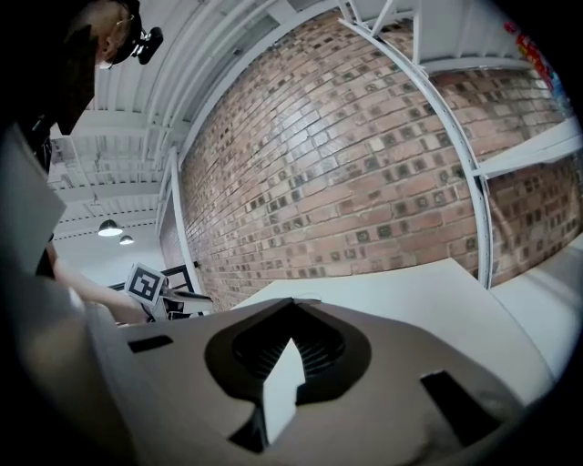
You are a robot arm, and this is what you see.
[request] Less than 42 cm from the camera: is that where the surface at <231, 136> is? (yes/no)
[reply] No.
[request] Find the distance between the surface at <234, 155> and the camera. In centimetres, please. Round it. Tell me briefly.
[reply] Along the camera's viewing axis, the surface at <234, 155> is 83 cm out.
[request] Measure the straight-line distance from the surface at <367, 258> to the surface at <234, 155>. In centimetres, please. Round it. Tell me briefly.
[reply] Taking depth into account, the surface at <367, 258> and the surface at <234, 155> are 99 cm apart.
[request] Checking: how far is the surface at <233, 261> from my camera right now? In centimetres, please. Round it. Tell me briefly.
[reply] From where the picture was taken, the surface at <233, 261> is about 100 cm away.
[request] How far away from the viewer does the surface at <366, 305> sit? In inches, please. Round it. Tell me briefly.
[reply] From the lens, the surface at <366, 305> is about 12 in away.
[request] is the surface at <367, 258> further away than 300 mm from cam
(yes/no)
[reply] Yes.
